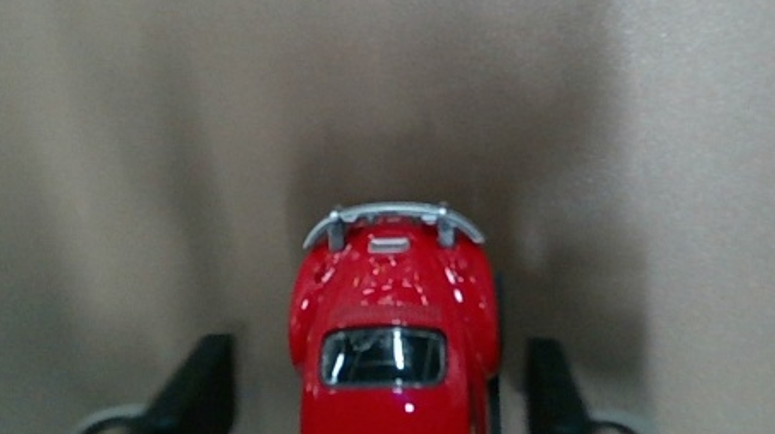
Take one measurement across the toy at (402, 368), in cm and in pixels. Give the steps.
Actual size: about 4.0 cm
Edge pixels: (298, 370), (497, 368)
Size in the image = sqrt((497 - 298)^2 + (370 - 368)^2) = 199 px
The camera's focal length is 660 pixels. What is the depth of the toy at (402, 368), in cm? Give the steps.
Depth = focal length * actual size / size in the image = 660 * 4.0 / 199 = 13.3 cm
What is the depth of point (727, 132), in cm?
14.6
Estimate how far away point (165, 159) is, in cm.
15.6
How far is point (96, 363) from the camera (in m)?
0.166
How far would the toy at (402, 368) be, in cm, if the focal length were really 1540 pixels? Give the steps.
Depth = focal length * actual size / size in the image = 1540 * 4.0 / 199 = 31.0 cm
